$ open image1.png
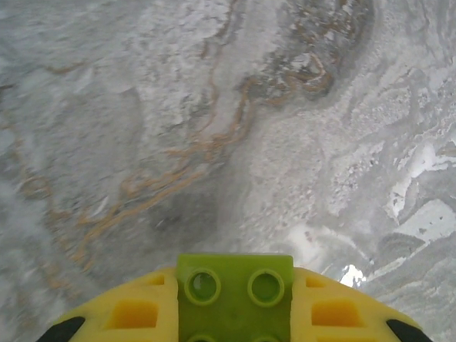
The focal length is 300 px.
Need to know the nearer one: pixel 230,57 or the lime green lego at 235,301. The lime green lego at 235,301.
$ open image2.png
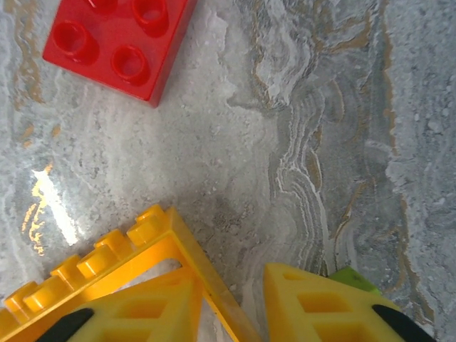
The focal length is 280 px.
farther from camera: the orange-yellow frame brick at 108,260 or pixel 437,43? Pixel 437,43.
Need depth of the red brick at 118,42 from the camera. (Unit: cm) 8.0 centimetres.
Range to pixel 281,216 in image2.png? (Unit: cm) 11.1 centimetres.
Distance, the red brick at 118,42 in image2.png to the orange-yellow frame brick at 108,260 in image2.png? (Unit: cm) 6.2 centimetres.
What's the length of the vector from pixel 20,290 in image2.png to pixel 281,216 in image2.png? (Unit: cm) 9.2 centimetres.
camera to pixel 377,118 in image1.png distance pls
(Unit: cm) 15.7 centimetres.
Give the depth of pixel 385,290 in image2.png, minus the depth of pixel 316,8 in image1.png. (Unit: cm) -4.0 centimetres.
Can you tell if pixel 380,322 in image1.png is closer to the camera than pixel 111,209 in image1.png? Yes.
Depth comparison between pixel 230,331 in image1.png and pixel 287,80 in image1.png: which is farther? Pixel 287,80 in image1.png.
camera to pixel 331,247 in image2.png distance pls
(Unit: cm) 11.5 centimetres.
